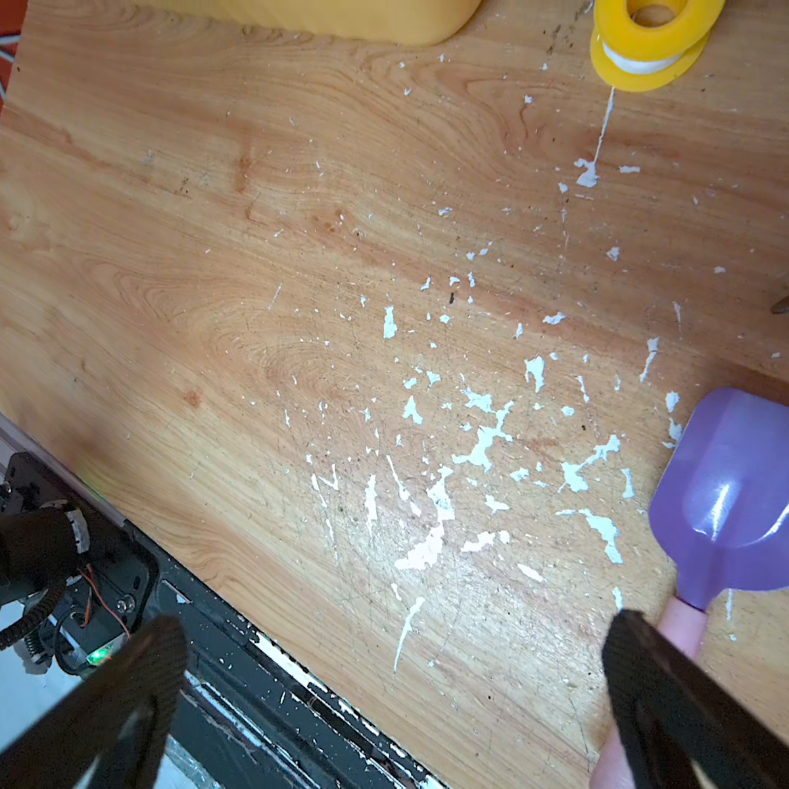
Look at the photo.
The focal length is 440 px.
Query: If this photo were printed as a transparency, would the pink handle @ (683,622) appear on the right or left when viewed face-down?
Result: left
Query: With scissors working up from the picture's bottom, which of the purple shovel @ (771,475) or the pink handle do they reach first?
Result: the pink handle
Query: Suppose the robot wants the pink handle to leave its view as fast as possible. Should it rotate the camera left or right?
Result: left
